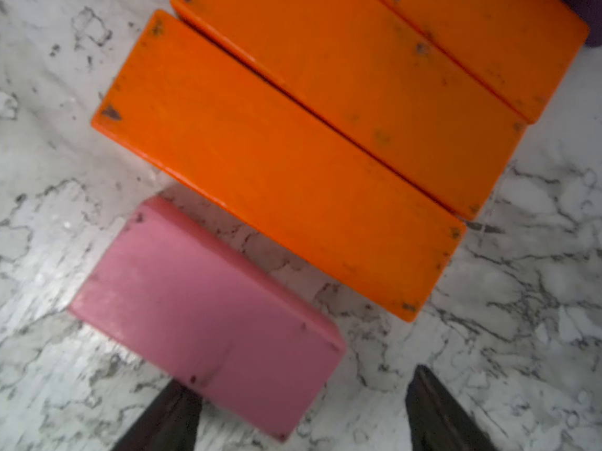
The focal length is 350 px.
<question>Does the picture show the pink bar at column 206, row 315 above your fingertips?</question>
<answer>yes</answer>
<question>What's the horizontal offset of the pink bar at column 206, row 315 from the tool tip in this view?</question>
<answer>2.4 centimeters left</answer>
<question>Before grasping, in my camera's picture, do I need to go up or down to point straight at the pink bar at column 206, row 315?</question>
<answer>up</answer>
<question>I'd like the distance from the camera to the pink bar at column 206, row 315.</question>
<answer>roughly 8.1 centimeters</answer>
